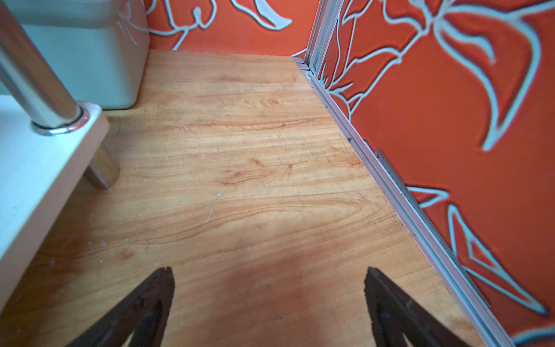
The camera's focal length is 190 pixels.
Image vertical correction to aim the gripper at the chrome leg seen at (101, 174)	up
the chrome leg seen at (101, 174) horizontal side vs hand	left
tool tip to the chrome leg seen at (101, 174) along axis (cm)	8.1
